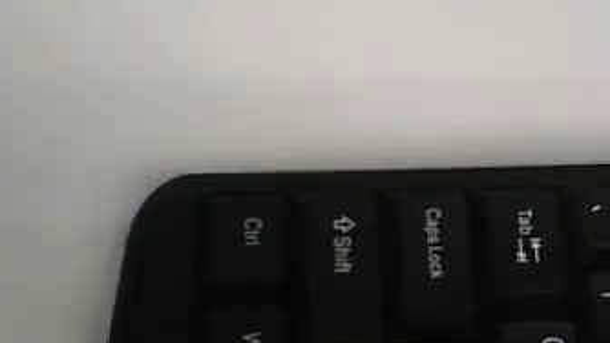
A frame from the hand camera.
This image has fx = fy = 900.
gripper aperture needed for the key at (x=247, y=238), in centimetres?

Somewhere near 1.5 cm.

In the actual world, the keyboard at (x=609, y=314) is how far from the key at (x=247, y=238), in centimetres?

Roughly 7.4 cm.

